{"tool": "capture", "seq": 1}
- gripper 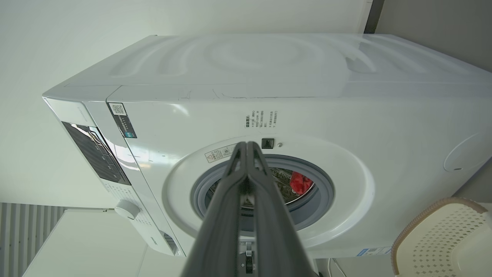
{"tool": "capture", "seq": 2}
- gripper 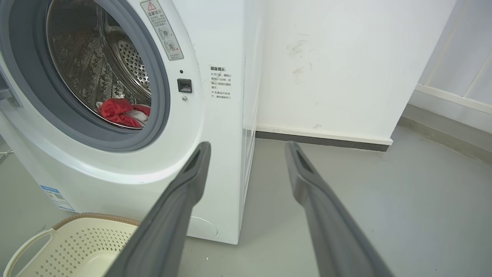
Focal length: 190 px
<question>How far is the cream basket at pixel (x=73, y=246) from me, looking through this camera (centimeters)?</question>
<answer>~47.0 centimeters</answer>
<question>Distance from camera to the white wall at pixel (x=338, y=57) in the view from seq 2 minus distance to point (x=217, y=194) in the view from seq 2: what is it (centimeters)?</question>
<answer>~33.6 centimeters</answer>
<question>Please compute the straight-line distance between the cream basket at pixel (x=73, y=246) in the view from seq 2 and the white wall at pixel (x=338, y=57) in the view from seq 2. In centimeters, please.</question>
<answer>~106.9 centimeters</answer>
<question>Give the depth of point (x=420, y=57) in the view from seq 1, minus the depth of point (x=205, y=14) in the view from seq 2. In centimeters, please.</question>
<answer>19.5 centimeters</answer>
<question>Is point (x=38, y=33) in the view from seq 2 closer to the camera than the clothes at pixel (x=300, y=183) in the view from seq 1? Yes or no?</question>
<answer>Yes</answer>
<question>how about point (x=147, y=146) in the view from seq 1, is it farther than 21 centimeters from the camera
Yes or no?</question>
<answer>Yes</answer>
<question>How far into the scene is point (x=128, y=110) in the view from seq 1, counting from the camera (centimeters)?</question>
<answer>~28.4 centimeters</answer>
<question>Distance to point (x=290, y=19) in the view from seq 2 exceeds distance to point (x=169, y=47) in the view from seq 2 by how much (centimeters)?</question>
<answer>~43.6 centimeters</answer>
